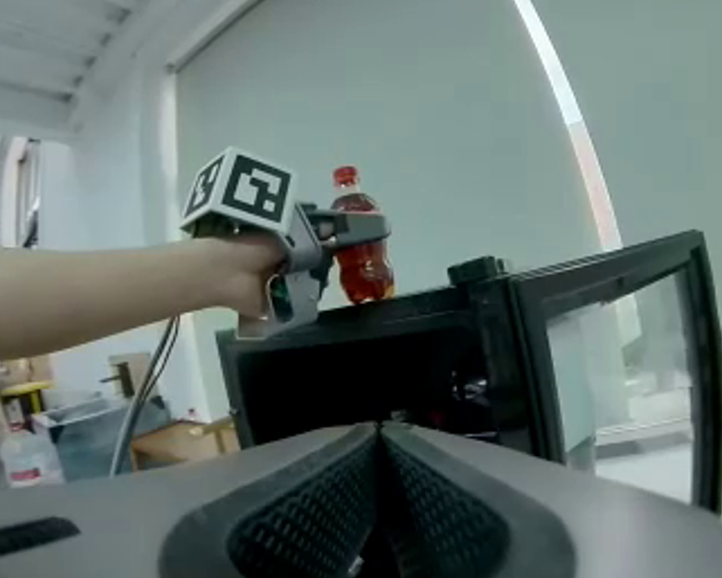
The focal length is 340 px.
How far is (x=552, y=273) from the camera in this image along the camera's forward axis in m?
0.208

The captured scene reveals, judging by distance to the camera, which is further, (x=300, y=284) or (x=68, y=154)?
(x=68, y=154)

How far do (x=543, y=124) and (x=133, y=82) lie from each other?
2.130m

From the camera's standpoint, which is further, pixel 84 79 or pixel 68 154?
pixel 68 154

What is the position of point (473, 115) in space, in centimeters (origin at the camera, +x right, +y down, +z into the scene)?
(35.0, -53.7, 94.1)

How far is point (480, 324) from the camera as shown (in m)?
0.229

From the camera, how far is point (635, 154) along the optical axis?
73.2 centimetres

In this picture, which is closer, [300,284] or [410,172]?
[300,284]

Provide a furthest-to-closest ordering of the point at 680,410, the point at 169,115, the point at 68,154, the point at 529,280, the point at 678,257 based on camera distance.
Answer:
the point at 68,154 > the point at 169,115 > the point at 680,410 > the point at 678,257 > the point at 529,280

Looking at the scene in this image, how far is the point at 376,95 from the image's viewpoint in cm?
108.4

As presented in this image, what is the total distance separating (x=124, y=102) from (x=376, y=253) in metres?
2.162

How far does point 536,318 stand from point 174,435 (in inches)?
57.02

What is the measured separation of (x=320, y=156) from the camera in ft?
3.977

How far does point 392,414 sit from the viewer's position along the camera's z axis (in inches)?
23.75

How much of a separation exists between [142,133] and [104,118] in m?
0.640

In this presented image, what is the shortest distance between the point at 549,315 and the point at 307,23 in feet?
5.127

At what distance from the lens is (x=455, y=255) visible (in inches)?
40.19

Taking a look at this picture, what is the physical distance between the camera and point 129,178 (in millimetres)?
1577

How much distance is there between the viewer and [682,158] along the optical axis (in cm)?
66.8

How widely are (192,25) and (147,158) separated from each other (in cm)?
77.1

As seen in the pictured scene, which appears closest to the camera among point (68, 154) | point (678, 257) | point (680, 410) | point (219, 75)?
point (678, 257)

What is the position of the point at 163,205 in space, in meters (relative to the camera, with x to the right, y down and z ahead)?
(-1.027, -0.408, 1.595)

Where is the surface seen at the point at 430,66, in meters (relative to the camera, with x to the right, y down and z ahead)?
(0.230, -0.747, 0.983)
